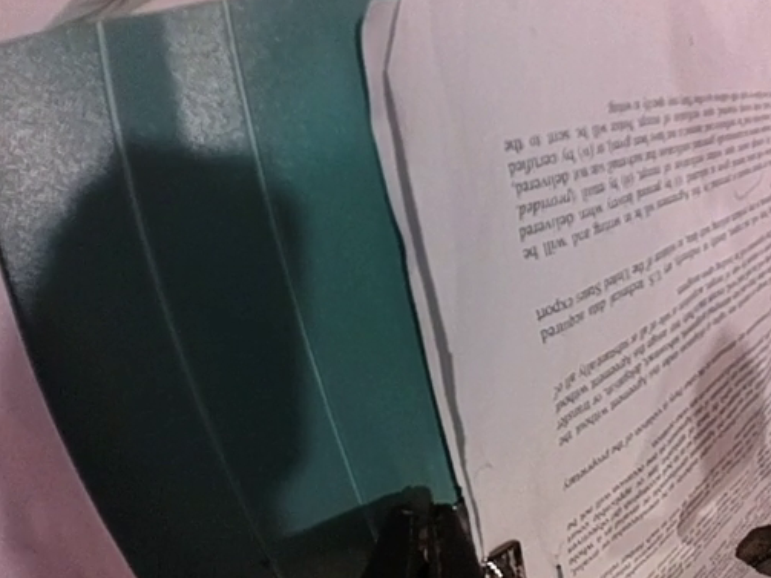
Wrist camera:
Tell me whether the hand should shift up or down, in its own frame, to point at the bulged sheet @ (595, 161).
up
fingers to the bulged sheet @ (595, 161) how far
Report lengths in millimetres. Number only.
89
